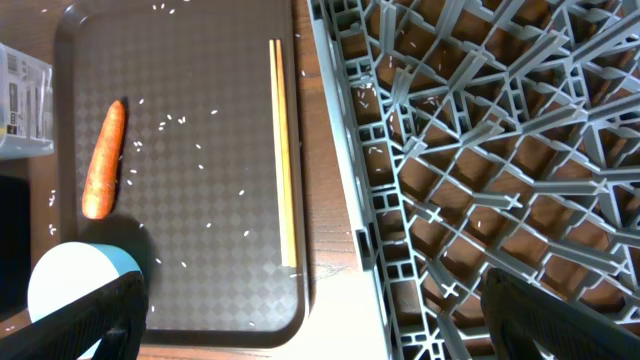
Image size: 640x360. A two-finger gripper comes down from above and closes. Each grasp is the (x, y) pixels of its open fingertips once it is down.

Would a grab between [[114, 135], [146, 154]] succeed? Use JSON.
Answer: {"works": false, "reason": "finger_hits_object"}

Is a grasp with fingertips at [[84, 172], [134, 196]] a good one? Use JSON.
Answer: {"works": true}

